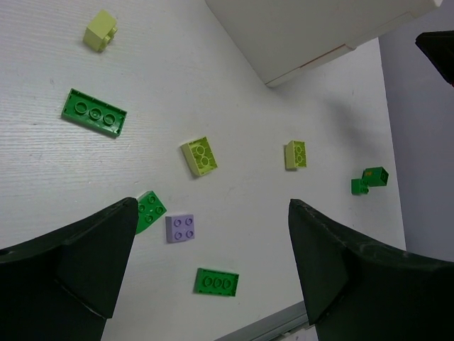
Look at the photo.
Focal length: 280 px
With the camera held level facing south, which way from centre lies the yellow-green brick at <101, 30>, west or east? east
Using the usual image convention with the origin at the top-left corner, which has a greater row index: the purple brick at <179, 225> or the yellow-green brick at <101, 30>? the purple brick
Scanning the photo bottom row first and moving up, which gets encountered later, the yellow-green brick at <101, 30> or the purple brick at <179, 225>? the yellow-green brick
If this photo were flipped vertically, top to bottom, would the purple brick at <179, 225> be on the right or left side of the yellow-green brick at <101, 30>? right
